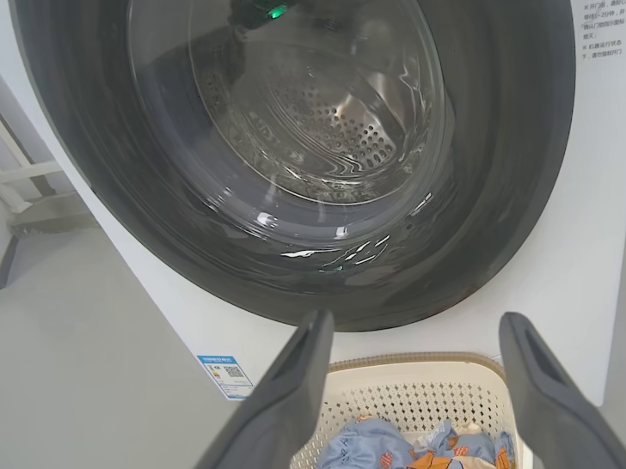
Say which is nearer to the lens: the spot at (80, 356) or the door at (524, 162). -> The door at (524, 162)
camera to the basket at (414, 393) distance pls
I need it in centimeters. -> Approximately 53.1 cm
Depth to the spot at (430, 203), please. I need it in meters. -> Approximately 0.389 m
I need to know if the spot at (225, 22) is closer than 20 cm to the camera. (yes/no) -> No
